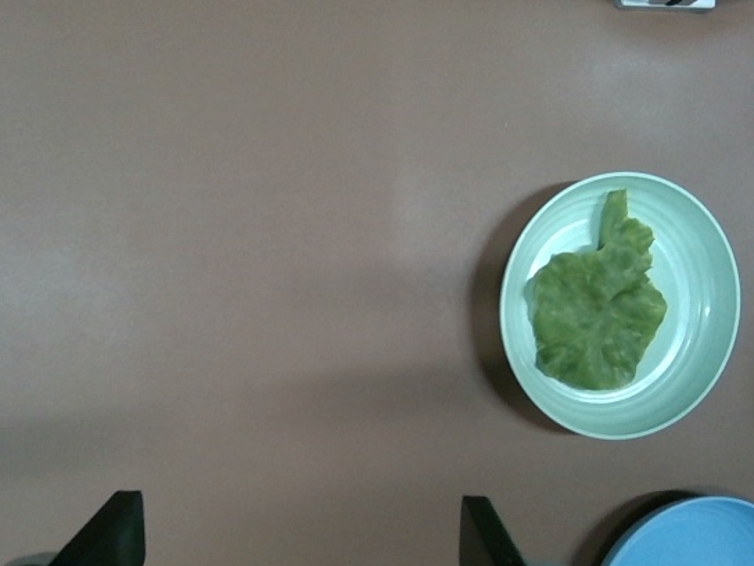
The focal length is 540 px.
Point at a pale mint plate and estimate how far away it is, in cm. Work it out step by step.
Location: (695, 271)
Edges: (620, 172), (620, 437)
Span in pixels = 437 - 172 = 265 px
Physical span ≈ 19.7 cm
Distance = focal length × physical span / span in pixels = 540 × 19.7 / 265 = 40.1 cm
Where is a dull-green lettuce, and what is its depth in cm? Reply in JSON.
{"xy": [599, 308], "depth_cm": 40.3}
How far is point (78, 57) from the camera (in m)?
0.349
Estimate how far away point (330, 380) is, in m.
0.388
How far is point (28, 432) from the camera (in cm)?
35.7
